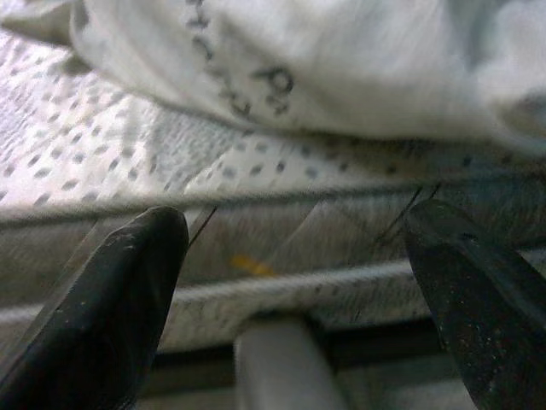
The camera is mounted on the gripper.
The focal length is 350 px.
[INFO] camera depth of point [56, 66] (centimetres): 29.7
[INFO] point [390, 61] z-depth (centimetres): 11.4
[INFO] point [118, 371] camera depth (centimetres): 6.2
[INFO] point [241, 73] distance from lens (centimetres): 18.5
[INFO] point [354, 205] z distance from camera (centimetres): 21.8
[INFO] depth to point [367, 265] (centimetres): 24.7
